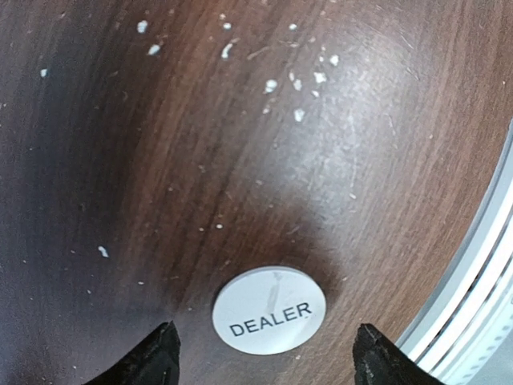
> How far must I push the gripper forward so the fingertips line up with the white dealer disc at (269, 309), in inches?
0.5 inches
